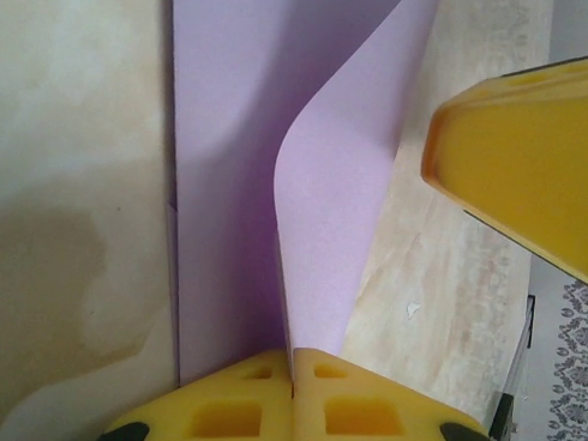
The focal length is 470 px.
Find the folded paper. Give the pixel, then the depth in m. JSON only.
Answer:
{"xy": [237, 90], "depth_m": 0.081}

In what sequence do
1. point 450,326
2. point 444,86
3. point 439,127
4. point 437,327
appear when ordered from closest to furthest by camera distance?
point 439,127 → point 444,86 → point 437,327 → point 450,326

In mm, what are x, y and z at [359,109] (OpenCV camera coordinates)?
(16, -27, 112)

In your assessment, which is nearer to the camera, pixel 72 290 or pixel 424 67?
pixel 72 290

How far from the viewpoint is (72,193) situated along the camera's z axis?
0.060 meters

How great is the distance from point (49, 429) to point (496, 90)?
3.97 inches

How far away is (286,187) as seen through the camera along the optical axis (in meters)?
0.096

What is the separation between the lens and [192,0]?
0.231 feet

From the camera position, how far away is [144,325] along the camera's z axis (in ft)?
0.241

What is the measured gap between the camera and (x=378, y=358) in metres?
0.163

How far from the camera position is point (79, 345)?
64 mm

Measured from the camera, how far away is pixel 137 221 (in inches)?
2.74

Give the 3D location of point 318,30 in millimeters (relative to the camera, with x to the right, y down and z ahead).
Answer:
(5, -40, 97)

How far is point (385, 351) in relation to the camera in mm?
168

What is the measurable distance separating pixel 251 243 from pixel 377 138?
4.9 centimetres

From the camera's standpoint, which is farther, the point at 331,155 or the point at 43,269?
the point at 331,155

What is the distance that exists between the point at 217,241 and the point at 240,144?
0.70 inches
